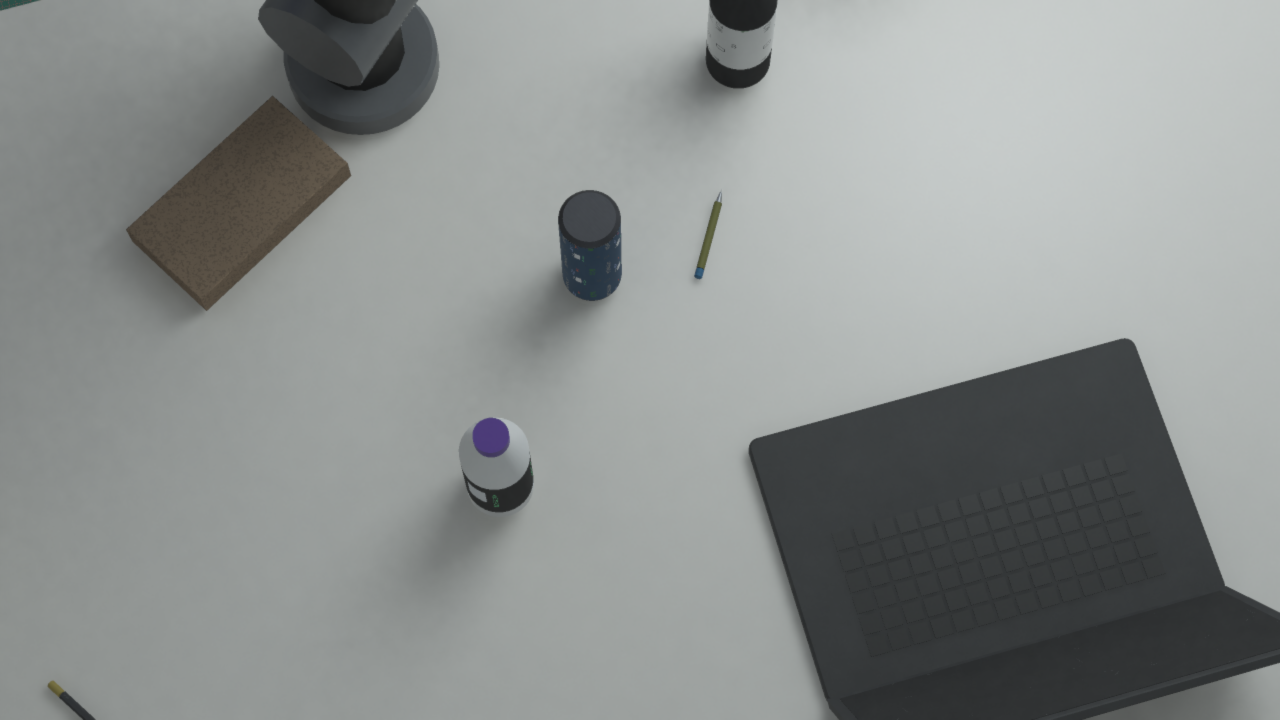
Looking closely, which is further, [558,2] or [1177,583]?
[558,2]

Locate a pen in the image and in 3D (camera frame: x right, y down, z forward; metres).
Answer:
(708, 237), at (0.061, -0.110, 2.100)

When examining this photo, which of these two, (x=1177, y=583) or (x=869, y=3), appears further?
(x=869, y=3)

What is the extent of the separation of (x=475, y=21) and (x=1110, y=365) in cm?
66.2

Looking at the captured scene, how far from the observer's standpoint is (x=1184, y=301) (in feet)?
6.851

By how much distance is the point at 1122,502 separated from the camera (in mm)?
2014

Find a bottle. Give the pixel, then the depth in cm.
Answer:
[496, 466], 191.4 cm

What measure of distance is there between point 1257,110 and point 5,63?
1.154 metres

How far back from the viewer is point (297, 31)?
1.997 m

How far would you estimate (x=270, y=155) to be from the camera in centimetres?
210.0

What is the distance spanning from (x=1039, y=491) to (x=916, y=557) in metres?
0.123

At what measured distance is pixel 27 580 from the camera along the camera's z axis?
2003 millimetres

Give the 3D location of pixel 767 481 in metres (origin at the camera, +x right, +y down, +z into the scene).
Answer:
(0.110, 0.105, 2.021)

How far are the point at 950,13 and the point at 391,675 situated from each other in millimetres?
799

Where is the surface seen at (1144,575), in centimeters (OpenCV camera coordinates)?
(42.9, 18.3, 199.4)

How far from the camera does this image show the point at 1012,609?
6.506ft

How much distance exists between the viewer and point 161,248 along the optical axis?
2.071 m

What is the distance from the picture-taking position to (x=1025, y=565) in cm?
199.7
